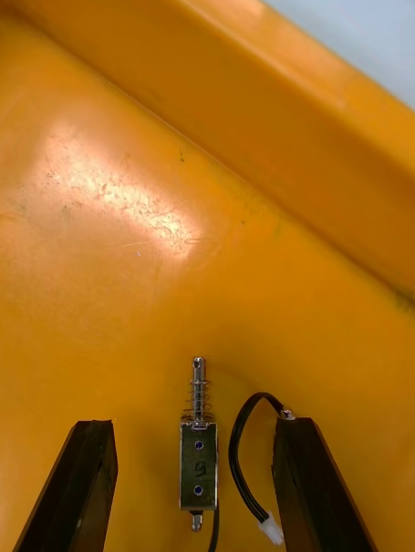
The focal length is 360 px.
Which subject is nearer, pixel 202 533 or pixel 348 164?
pixel 348 164

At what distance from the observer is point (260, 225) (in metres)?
0.16

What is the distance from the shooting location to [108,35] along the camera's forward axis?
0.13 metres

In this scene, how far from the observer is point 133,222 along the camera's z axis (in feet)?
0.50

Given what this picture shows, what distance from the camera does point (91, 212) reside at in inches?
6.01

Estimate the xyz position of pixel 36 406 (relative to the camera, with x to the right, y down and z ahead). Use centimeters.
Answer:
(-7.0, 5.3, 14.5)

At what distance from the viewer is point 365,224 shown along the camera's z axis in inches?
5.12

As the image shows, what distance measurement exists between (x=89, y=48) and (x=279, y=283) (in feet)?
0.42

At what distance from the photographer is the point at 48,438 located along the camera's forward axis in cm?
14.4

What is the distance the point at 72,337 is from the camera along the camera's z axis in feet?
0.49

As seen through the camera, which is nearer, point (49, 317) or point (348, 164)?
point (348, 164)

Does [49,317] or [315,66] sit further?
[49,317]

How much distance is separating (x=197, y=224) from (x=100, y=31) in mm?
83

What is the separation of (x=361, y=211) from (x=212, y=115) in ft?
0.21

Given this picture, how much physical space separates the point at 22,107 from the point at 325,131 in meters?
0.13

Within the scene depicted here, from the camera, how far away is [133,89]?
15.2 cm

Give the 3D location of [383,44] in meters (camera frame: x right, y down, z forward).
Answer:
(0.086, -0.113, 0.171)

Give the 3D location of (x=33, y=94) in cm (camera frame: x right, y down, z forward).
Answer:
(-7.9, -8.2, 15.5)

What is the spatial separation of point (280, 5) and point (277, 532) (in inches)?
8.84

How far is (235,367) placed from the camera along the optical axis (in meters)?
0.15

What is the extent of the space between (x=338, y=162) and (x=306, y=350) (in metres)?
0.08
